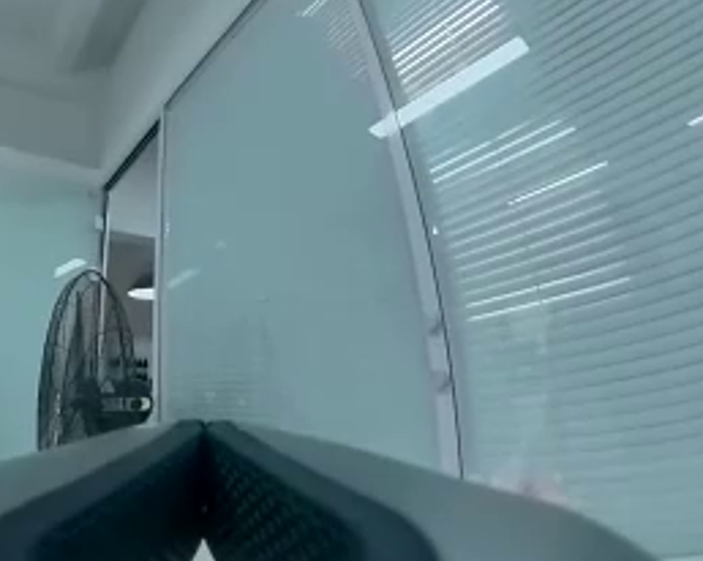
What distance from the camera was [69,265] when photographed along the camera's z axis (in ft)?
6.168

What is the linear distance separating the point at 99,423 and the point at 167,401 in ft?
1.245

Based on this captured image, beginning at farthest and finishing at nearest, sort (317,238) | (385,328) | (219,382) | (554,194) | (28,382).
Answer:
1. (28,382)
2. (219,382)
3. (317,238)
4. (385,328)
5. (554,194)

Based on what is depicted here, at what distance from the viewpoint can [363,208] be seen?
88.0 cm

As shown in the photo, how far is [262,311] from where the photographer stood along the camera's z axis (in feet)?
3.432

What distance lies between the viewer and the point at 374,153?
87.1 cm

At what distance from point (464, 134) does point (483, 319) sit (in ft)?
1.055

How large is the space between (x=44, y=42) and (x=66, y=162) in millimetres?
995

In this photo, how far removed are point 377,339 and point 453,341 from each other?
157 millimetres

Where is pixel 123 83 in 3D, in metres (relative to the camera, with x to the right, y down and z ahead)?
(-1.329, -1.224, 2.059)

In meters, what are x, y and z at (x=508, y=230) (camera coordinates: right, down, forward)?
(0.253, -0.076, 0.688)

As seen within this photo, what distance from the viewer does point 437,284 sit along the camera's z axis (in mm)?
755

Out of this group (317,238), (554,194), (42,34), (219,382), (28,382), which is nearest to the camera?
(554,194)

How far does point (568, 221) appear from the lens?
626 mm

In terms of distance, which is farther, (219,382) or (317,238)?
(219,382)

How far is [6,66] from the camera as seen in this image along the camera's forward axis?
69.21 inches

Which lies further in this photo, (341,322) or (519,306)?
(341,322)

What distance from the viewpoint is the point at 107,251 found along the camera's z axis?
205.2 cm

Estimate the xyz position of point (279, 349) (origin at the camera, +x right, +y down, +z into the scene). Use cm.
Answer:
(-16.8, 17.0, 99.3)

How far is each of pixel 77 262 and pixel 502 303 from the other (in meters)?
2.123

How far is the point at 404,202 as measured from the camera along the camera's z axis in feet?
2.670

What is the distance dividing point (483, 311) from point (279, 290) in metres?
0.499

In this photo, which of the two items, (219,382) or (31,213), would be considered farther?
(31,213)
